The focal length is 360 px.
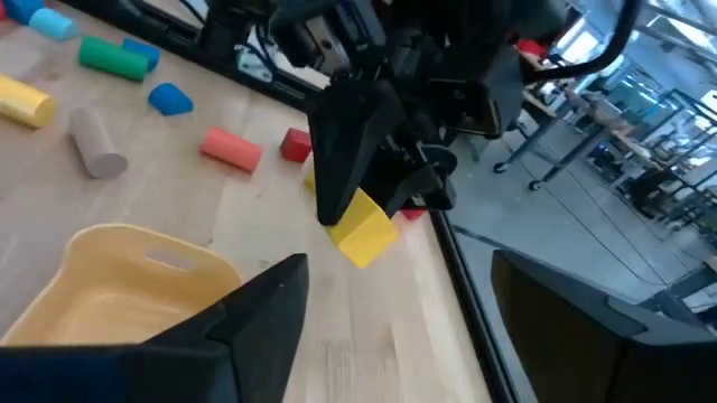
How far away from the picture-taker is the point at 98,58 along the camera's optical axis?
38.0 cm

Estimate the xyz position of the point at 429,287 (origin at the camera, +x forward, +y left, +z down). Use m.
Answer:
(0.440, -0.083, 0.102)

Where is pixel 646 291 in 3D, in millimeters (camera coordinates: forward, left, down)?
(3476, -2765, 862)

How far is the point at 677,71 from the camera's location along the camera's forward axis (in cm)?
407.0

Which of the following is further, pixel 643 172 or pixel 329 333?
pixel 643 172

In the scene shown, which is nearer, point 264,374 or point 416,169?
point 264,374

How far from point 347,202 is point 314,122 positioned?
0.055 meters

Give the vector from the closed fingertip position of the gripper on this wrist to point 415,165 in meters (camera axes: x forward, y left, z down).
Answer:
(0.141, -0.026, -0.044)

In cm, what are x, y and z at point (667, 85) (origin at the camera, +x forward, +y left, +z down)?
(413.4, -351.8, -134.7)

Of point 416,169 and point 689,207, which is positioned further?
point 689,207

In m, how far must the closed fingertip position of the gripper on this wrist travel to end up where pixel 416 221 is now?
0.426

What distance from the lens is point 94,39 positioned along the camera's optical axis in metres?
0.378

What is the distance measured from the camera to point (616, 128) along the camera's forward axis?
3389mm

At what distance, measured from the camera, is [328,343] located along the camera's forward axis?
0.313m

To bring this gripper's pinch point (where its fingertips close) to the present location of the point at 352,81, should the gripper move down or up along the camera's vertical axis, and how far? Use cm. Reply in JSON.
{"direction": "up", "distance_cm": 8.6}

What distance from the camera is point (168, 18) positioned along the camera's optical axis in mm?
504

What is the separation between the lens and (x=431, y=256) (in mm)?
486

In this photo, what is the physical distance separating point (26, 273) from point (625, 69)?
214.54 inches

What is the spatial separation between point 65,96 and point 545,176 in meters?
4.209

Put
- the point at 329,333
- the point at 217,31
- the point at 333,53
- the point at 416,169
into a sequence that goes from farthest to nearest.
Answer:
the point at 217,31 > the point at 329,333 > the point at 416,169 > the point at 333,53

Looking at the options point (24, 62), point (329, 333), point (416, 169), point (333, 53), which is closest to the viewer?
point (333, 53)

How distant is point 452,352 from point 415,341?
4.9 centimetres

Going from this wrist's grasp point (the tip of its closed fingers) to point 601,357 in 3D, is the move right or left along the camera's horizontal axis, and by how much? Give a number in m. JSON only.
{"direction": "right", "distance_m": 0.029}

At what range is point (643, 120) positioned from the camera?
4276 mm

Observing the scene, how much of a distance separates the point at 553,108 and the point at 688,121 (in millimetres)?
2171

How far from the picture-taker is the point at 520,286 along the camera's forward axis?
3.41 inches

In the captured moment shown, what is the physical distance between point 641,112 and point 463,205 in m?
3.217
